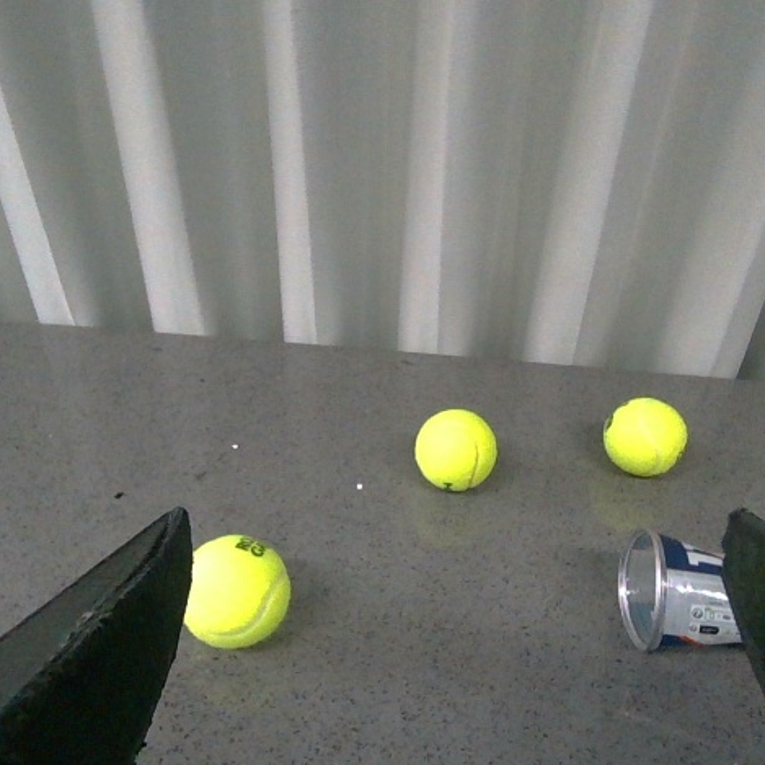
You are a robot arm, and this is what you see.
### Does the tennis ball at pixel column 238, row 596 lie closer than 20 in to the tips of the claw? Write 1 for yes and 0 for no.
1

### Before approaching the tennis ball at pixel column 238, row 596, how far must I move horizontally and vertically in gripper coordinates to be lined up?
3.8 in left, 8.6 in down

